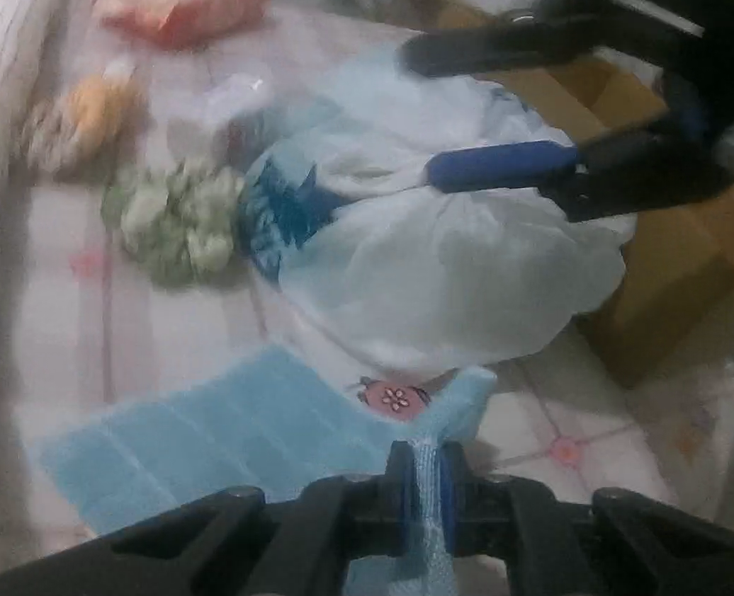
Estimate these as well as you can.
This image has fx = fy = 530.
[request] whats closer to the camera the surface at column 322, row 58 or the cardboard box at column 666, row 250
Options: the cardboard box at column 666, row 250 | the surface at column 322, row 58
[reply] the cardboard box at column 666, row 250
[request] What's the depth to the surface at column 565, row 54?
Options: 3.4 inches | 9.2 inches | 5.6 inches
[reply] 5.6 inches
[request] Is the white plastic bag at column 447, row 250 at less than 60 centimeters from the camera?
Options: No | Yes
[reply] Yes
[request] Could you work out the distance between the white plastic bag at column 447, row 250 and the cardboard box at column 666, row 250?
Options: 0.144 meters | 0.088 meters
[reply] 0.144 meters
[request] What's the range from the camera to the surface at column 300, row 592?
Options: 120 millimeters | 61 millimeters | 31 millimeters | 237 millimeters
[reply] 61 millimeters
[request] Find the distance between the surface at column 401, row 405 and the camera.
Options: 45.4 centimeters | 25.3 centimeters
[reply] 25.3 centimeters
